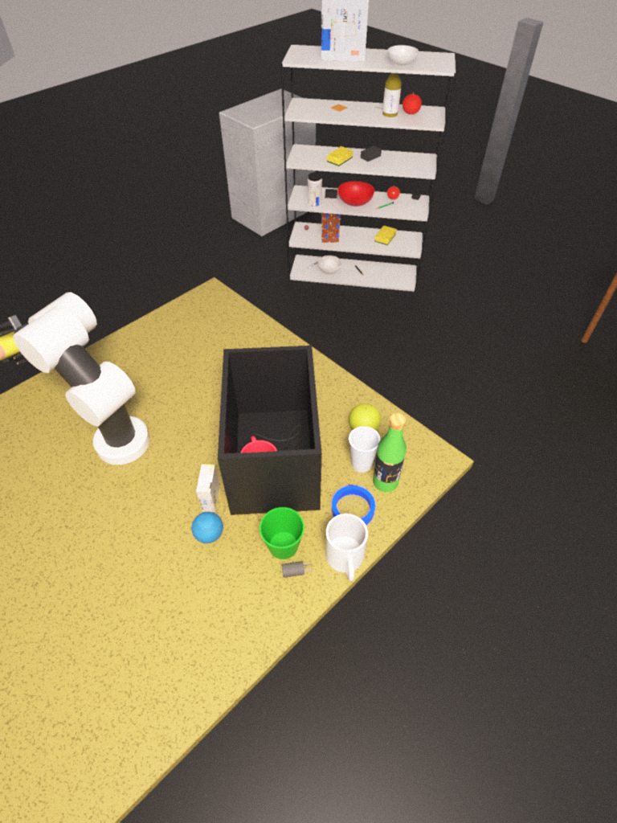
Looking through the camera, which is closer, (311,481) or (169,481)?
(311,481)

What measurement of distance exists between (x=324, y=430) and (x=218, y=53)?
4993 mm

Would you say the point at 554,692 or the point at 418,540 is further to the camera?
the point at 418,540

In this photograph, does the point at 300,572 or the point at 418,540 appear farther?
the point at 418,540

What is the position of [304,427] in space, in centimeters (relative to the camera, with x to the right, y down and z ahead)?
(-1.1, 4.1, 135.7)

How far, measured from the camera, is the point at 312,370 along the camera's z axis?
1.182 meters

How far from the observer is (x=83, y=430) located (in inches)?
53.44

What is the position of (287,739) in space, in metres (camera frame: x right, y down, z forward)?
(-0.060, 0.925, 1.535)

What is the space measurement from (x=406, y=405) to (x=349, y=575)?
53.02 inches

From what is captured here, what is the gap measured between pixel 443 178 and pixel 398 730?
3195mm

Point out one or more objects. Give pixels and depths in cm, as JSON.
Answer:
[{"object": "cup", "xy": [365, 443], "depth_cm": 127.1}, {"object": "ball", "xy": [207, 527], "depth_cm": 111.9}]

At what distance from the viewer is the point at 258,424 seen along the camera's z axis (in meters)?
1.364

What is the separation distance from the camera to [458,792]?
145.6cm

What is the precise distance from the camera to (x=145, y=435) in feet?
4.285

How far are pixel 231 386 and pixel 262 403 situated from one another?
0.436 feet

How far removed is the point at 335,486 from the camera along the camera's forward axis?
1252 mm

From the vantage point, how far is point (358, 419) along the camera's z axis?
1.296 meters

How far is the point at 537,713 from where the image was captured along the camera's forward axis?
157.4 cm
